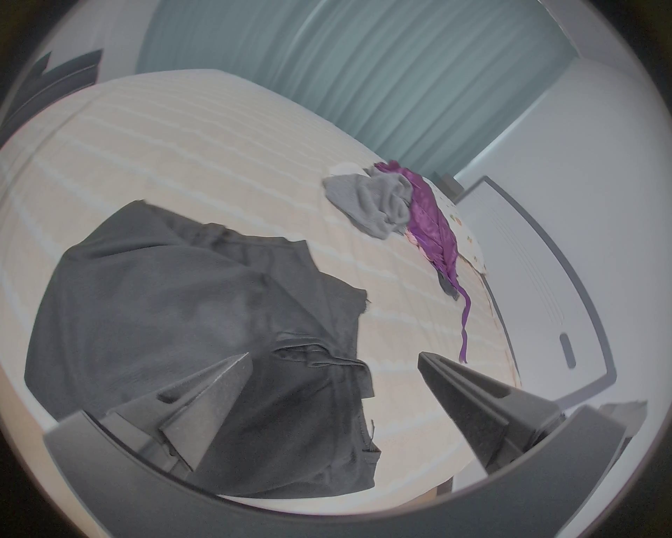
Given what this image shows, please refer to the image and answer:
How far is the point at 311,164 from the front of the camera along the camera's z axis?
40.4 centimetres

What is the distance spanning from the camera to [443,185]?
1341mm

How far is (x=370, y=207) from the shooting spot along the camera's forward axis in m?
0.34

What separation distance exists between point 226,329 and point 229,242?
0.09 meters

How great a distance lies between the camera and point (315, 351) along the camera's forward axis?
0.544 feet

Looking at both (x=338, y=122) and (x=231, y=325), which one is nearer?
(x=231, y=325)

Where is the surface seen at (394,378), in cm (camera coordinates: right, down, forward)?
(7.8, 14.2, 21.0)

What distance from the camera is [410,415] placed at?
0.621ft

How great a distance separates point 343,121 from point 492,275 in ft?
4.80

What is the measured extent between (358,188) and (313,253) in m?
0.19

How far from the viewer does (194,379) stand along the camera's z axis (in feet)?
0.18

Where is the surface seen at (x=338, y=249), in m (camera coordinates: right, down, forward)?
(0.005, -0.030, 0.283)

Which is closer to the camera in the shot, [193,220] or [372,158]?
[193,220]

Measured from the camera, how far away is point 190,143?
0.730 ft

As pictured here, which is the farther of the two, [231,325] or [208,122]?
[208,122]

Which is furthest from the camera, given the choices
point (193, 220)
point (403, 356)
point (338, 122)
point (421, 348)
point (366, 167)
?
point (338, 122)

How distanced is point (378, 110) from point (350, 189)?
1.29 metres

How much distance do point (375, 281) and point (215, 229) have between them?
0.24m

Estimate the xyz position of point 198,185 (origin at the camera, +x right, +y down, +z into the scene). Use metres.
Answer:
(-0.185, -0.114, 0.196)

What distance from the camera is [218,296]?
13.9 centimetres

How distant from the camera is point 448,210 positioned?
78.9cm

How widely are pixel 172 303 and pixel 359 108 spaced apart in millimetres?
1595

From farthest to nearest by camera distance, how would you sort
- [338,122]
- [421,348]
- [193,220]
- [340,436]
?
[338,122] → [421,348] → [193,220] → [340,436]
